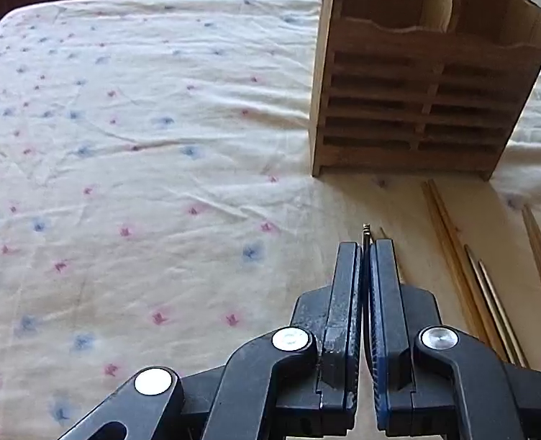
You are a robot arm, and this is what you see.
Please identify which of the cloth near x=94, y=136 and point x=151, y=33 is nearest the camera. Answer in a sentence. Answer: Of point x=151, y=33 and the cloth near x=94, y=136, the one nearer the lens is the cloth near x=94, y=136.
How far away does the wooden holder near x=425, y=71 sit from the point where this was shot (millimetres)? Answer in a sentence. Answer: In this image, the depth of the wooden holder near x=425, y=71 is roughly 243 mm.
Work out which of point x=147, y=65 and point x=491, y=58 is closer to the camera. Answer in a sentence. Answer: Comparing point x=147, y=65 with point x=491, y=58, the nearer to the camera is point x=491, y=58.
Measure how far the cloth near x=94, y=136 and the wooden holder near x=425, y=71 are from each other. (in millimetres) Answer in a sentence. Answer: The wooden holder near x=425, y=71 lies at a distance from the cloth near x=94, y=136 of about 243 mm.
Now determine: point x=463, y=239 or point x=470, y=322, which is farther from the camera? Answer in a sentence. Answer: Between point x=470, y=322 and point x=463, y=239, the one that lies farther from the camera is point x=463, y=239.
